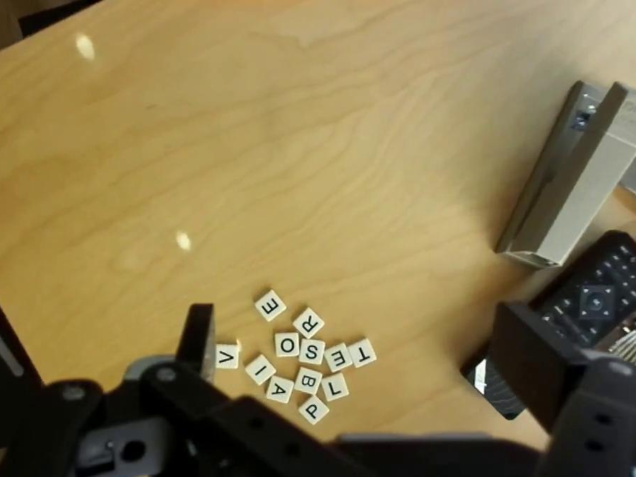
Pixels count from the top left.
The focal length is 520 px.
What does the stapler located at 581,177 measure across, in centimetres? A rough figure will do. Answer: About 6 centimetres
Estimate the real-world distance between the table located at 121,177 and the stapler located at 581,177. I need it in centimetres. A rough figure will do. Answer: About 32 centimetres
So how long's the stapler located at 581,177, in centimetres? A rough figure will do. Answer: About 14 centimetres
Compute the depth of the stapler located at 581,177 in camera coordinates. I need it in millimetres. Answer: About 346 millimetres
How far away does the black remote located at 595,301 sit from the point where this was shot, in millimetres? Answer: About 384 millimetres
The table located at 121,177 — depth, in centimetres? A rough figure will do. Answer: About 39 centimetres
